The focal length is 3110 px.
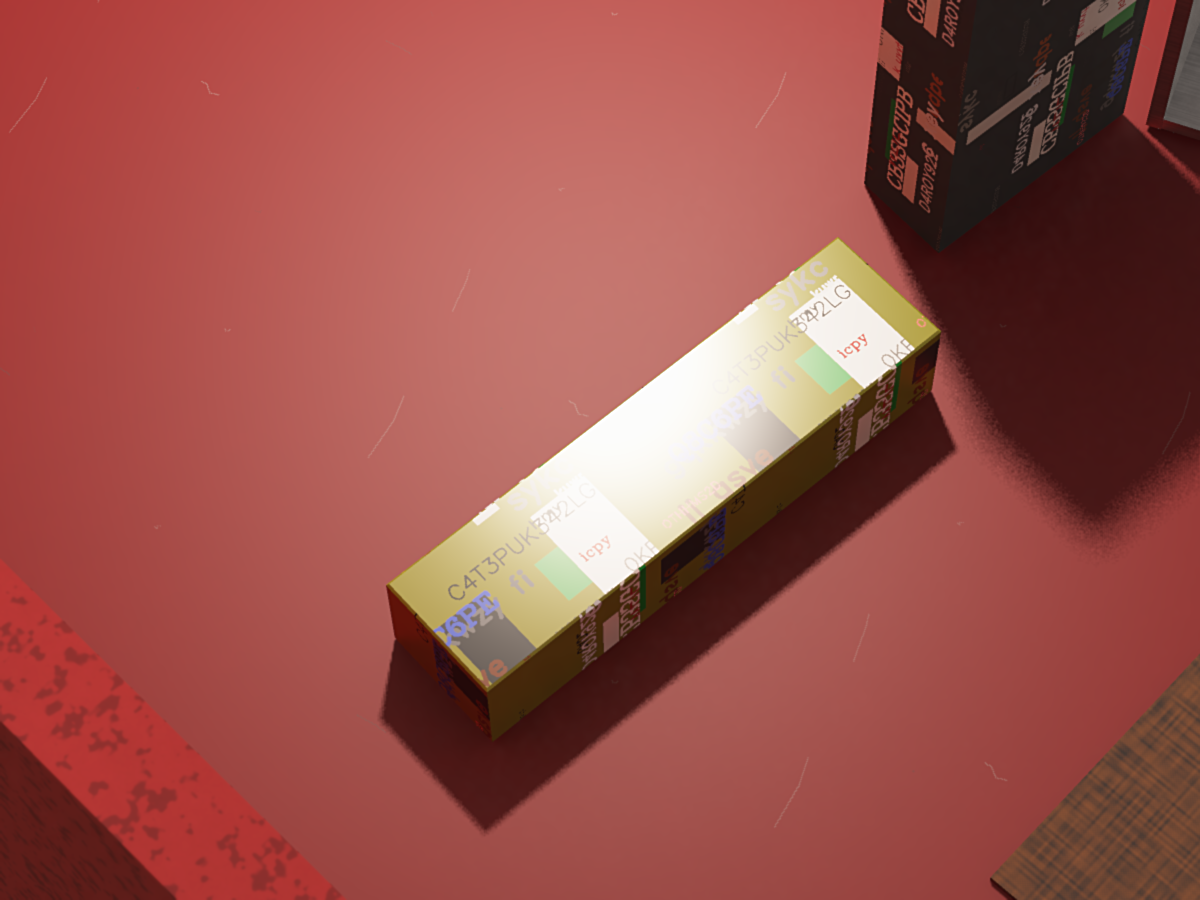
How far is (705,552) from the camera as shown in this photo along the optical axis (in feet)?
3.211

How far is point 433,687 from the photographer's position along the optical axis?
97.4 centimetres

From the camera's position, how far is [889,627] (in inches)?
38.64

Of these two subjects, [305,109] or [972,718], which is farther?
[305,109]

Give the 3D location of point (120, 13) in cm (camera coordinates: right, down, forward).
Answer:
(-17.0, -15.4, 110.1)

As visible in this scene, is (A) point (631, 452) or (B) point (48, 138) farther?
(B) point (48, 138)

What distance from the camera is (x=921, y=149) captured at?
3.319 ft

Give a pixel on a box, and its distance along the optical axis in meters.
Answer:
(662, 487), 0.963 meters

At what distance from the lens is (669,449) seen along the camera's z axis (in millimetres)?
969

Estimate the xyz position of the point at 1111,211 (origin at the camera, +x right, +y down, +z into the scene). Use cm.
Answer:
(17.4, -8.1, 105.5)

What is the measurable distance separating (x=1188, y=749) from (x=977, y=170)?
20.2 cm

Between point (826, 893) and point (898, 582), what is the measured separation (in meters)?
0.108

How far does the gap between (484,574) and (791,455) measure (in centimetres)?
10.4

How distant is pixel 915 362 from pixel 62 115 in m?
0.313

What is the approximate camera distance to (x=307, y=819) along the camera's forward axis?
0.953m

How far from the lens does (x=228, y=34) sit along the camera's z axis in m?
1.096

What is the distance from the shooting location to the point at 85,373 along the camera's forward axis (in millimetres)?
1030
